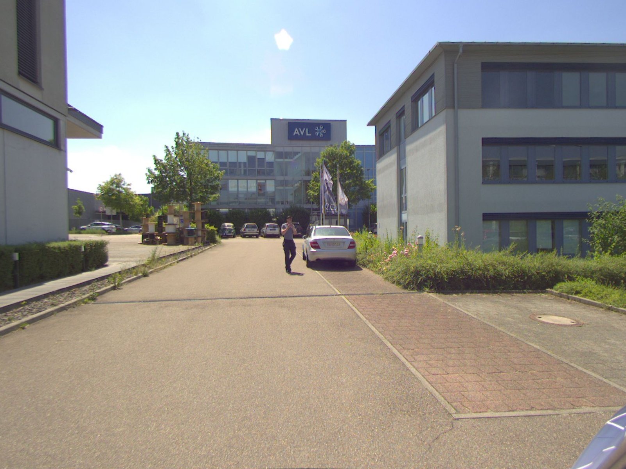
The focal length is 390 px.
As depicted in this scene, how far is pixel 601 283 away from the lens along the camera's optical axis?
8.29 m

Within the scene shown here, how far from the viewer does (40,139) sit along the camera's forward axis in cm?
1117

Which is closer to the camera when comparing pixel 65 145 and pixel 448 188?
pixel 65 145

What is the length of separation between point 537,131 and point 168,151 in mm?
33771

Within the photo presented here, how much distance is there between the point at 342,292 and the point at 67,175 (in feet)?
33.3

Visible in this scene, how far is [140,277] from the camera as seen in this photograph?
11.2m

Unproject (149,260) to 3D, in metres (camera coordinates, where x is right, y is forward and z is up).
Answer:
(-5.68, 13.39, -0.86)

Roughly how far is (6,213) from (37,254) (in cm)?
184

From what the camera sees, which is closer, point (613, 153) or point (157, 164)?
point (613, 153)

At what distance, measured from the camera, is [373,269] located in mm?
12486

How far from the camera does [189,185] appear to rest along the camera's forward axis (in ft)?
133

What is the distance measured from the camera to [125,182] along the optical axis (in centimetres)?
4479

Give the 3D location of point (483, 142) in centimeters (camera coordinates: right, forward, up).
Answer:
(740, 1693, 386)

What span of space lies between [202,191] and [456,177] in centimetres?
2863

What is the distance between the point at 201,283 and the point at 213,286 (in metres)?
0.68

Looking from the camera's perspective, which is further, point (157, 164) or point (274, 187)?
point (274, 187)

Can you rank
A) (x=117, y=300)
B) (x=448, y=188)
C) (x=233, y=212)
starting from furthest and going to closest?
(x=233, y=212)
(x=448, y=188)
(x=117, y=300)

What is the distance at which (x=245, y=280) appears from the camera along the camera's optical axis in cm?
1040

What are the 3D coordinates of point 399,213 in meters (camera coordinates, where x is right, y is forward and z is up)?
(5.42, 24.52, 1.31)

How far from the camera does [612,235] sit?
1170 centimetres

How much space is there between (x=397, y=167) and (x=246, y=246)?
426 inches

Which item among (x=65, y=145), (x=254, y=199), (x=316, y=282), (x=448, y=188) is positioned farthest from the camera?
(x=254, y=199)

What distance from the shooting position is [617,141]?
17.5 meters
